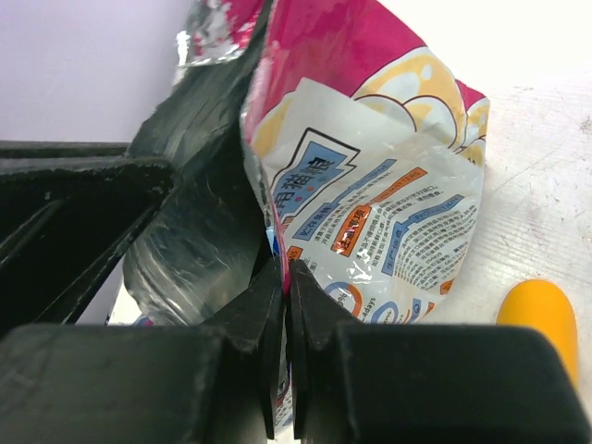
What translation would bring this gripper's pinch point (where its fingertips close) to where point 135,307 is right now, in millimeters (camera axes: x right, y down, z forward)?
(-232, 110, 387)

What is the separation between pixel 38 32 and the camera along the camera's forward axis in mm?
420

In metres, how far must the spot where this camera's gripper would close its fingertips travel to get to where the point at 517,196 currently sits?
0.27

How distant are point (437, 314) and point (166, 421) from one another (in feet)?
1.15

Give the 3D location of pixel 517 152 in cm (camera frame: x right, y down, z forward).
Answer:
(20.2, -6.2, 32.6)

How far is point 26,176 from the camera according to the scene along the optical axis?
0.288ft

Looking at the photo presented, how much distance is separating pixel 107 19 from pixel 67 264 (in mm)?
501

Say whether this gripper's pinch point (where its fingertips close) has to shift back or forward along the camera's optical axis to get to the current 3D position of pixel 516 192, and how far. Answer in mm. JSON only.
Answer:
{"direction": "forward", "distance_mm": 174}

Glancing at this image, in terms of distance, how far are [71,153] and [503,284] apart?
337 millimetres

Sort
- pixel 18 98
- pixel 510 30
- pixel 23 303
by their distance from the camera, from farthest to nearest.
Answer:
pixel 18 98 → pixel 510 30 → pixel 23 303

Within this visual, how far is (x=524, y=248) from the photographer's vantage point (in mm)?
314

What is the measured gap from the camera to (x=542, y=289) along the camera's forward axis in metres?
0.30

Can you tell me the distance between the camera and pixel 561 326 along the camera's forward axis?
282mm

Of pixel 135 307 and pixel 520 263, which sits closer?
pixel 520 263

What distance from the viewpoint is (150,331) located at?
3.3 cm

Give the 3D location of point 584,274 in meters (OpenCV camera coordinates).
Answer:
(0.236, 0.044, 0.292)

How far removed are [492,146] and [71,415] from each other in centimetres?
37.8

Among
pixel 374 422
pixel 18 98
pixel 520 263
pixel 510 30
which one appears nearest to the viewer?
pixel 374 422

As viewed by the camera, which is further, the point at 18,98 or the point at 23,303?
the point at 18,98

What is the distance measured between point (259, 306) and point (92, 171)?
5.8 centimetres

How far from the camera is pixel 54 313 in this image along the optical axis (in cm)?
10.2

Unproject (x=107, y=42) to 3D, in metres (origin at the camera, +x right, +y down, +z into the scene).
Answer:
(-0.251, -0.240, 0.485)

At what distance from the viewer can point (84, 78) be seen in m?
0.48

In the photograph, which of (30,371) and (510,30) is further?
(510,30)

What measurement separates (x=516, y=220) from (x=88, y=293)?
1.102ft

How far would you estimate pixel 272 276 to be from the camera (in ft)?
0.39

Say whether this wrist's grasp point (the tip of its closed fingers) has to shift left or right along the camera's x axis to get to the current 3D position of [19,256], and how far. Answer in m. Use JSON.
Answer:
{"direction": "left", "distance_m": 0.067}
